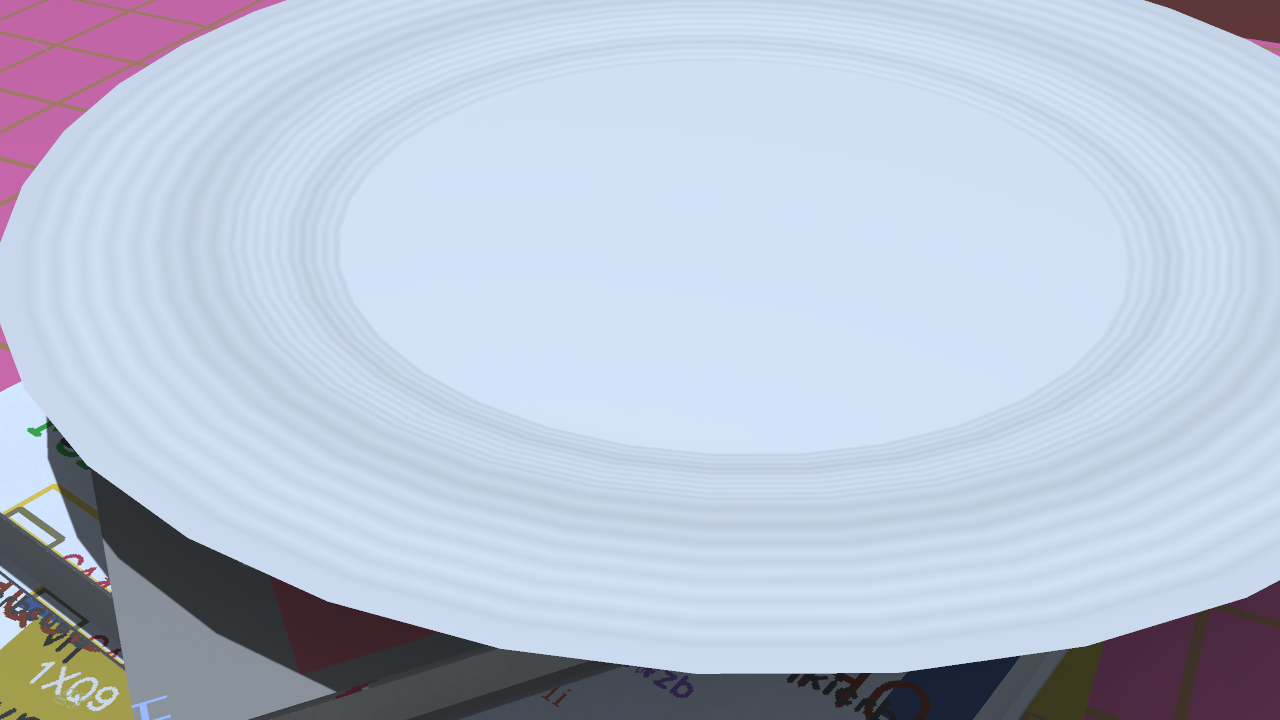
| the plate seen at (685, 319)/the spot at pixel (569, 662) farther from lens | the plate seen at (685, 319) |
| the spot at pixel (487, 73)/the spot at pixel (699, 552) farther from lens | the spot at pixel (487, 73) |
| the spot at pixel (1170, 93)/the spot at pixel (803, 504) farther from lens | the spot at pixel (1170, 93) |
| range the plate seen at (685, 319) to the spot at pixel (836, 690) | 6 cm |
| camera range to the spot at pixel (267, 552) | 15 cm |
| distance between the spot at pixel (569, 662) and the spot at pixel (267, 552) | 4 cm |
